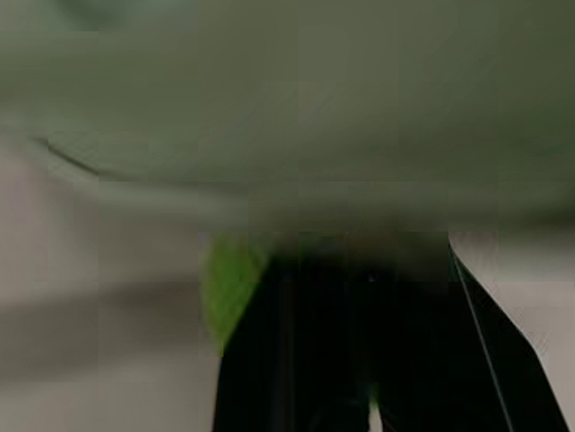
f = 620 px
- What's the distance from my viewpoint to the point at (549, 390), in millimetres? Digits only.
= 64
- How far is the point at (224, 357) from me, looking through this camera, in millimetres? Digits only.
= 65
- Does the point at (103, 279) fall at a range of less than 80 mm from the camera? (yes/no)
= no
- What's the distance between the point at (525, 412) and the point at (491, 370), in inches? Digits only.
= 0.2
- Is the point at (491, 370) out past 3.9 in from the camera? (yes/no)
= no
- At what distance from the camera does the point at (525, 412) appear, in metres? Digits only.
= 0.061
